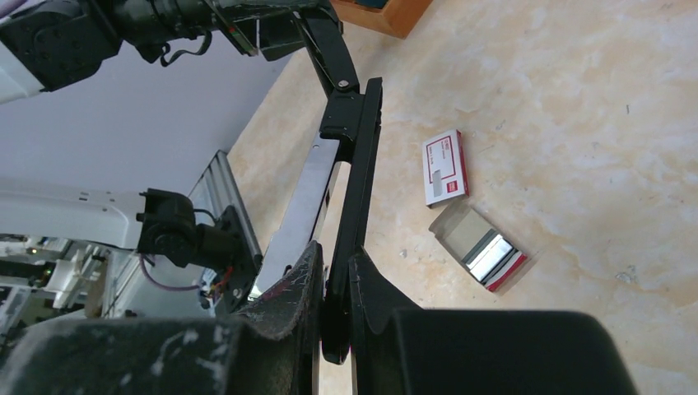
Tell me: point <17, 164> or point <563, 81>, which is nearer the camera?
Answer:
point <563, 81>
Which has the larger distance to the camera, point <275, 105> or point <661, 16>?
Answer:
point <275, 105>
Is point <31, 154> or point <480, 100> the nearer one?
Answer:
point <480, 100>
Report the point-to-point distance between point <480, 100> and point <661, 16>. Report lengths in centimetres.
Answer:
approximately 13.7 centimeters
